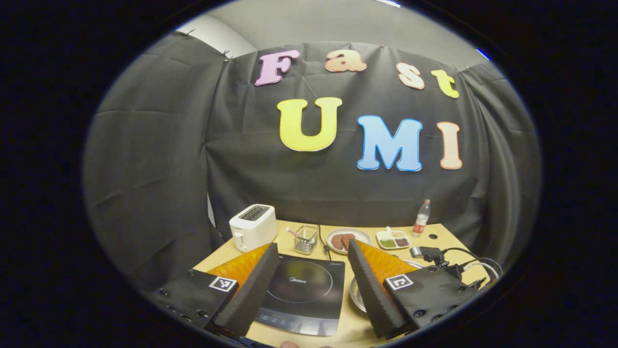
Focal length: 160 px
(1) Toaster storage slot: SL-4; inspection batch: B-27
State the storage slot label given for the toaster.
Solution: The toaster's storage slot is SL-4.
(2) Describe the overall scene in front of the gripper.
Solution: A light wooden table holds kitchen items, including a white toaster, a black induction cooktop, a plate of food and a bottle. Behind it hangs a dark curtain decorated with large colourful letters, and the gripper's two jaws reach in from the bottom of the view.
(3) Which of point (254, 147) or point (403, 252) is the shorter distance from the camera? Reply in plain English.
Solution: Going with point (403, 252).
(4) What distance separates point (395, 123) from the camera? No need to be exact. Reply in plain English.
Solution: Approximately 69 cm.
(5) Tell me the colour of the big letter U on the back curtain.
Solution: The letter U is yellow.
(6) How far into the scene is the cooktop near (301, 290), counting from the camera? No need to be exact. Reply in plain English.
Solution: About 33 cm.
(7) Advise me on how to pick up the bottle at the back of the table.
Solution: Grip its sides gently and keep it upright.
